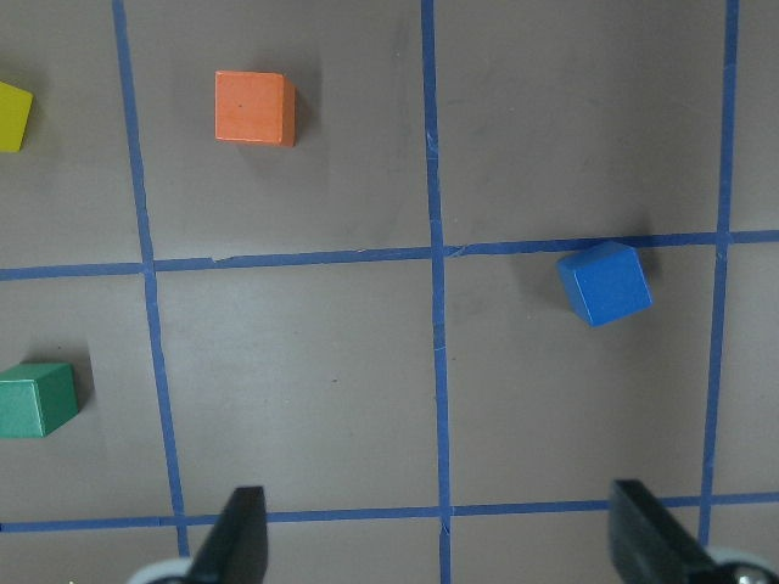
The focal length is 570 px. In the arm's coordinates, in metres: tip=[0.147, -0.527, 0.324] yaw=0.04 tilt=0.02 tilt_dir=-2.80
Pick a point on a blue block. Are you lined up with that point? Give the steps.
Blue block: pixel (604, 280)
Spot straight below the gripper: (413, 315)
Error right in the picture ~ 0.142 m
Error up in the picture ~ 0.032 m
Picture right, in the arm's axes = (cos(yaw), sin(yaw)) = (cos(0.04), sin(0.04)) = (0.999, 0.040)
Picture up, in the arm's axes = (-sin(yaw), cos(yaw)) = (-0.040, 0.999)
Move = error right * picture right + error up * picture up = 0.142 * (0.999, 0.040) + 0.032 * (-0.040, 0.999) = (0.141, 0.038) m
New position = tip + move = (0.147, -0.527) + (0.141, 0.038) = (0.288, -0.489) m
Length of the move = sqrt(0.141**2 + 0.038**2) = 0.146 m
Lined up (within 0.02 m)? 0.146 >= 0.02, so no
